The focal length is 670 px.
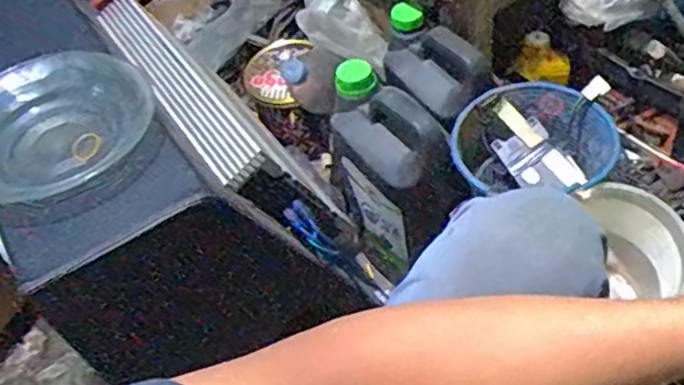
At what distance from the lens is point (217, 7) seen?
1473mm

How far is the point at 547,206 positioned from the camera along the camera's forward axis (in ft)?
1.47

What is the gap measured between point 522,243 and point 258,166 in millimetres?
392

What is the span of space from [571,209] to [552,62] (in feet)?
2.07

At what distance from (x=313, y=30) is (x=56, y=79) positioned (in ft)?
1.34

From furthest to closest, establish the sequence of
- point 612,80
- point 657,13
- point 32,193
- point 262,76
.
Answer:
point 262,76
point 612,80
point 657,13
point 32,193

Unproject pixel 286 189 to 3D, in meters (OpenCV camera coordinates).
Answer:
(-0.065, -0.003, 0.803)

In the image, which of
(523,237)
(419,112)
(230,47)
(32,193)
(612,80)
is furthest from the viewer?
(230,47)

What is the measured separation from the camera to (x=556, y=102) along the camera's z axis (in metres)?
0.84

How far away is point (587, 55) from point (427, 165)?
0.35 metres

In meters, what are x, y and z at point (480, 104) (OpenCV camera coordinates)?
(0.178, -0.113, 0.848)

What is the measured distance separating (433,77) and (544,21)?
0.771 ft

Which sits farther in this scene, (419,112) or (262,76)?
(262,76)

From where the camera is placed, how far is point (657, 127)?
1.00 metres

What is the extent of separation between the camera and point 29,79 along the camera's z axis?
2.608 feet

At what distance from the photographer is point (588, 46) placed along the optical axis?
981 mm

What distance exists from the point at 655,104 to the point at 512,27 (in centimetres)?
24.8

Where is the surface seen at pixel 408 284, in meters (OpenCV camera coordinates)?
(0.048, 0.066, 0.475)

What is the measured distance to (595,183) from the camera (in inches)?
29.75

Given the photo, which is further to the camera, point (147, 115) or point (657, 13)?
point (657, 13)

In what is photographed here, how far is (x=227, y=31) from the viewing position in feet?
4.36

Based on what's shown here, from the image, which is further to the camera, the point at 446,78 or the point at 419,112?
the point at 446,78

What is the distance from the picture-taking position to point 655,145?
1.03 m
